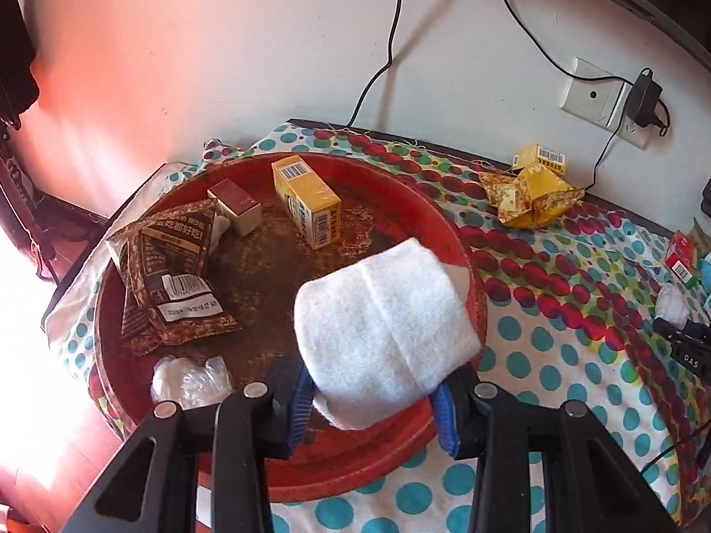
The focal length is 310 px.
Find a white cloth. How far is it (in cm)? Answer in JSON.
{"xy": [381, 328], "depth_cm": 8.8}
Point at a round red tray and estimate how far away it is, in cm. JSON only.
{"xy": [384, 210], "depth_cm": 32.4}
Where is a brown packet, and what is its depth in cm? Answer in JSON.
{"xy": [172, 306], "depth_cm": 17.7}
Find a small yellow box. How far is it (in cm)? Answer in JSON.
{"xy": [314, 208], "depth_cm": 25.0}
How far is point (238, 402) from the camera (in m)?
0.068
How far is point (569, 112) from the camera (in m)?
0.341
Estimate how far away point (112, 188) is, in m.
0.765
